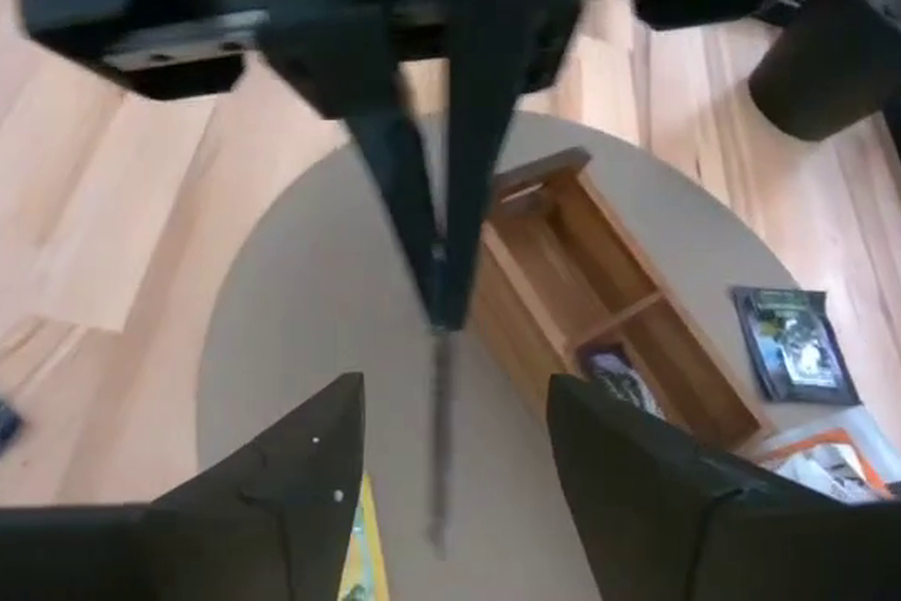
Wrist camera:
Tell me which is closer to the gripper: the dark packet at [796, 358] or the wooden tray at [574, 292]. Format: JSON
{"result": "wooden tray"}
